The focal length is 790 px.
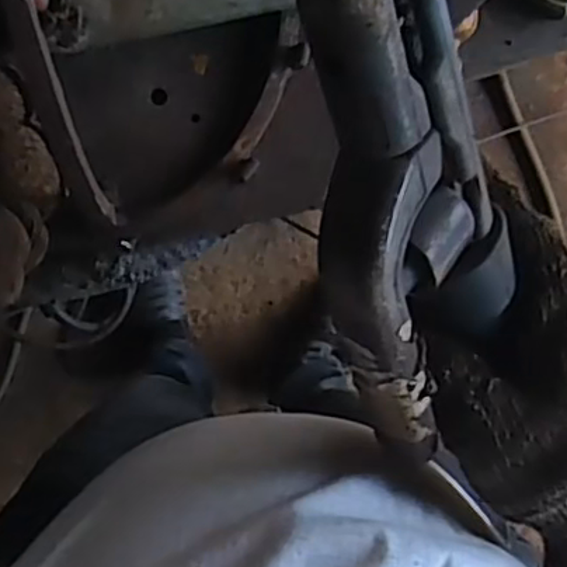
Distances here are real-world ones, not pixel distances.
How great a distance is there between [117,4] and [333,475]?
0.717 feet

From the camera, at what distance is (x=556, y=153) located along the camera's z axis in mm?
1278

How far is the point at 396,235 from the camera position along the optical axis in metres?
0.225

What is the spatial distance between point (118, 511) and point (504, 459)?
0.141 metres

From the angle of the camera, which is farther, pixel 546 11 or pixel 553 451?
pixel 546 11

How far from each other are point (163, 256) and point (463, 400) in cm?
18.7

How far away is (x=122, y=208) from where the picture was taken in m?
0.387

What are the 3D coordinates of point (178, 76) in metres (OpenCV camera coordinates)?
(-0.051, -0.102, 0.390)

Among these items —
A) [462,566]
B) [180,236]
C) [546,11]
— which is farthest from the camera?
[546,11]

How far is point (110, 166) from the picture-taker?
390 millimetres

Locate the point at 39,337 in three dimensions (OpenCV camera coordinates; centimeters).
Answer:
(-36.6, 8.1, 120.1)

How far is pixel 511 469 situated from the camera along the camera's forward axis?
0.281 m

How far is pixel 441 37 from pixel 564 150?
1155 millimetres

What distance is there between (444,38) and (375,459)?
0.166 m

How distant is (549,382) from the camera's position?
28.1 cm

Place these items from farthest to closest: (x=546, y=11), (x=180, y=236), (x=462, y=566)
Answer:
(x=546, y=11), (x=180, y=236), (x=462, y=566)

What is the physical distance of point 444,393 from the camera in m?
0.284

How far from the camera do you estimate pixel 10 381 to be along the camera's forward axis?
1.220 meters

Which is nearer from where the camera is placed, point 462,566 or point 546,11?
point 462,566

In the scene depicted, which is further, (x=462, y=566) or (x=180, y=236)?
(x=180, y=236)

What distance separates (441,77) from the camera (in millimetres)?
216

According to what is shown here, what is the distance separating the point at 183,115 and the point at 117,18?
0.199 feet

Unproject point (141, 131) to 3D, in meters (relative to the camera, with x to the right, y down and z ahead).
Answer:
(-0.070, -0.075, 0.392)
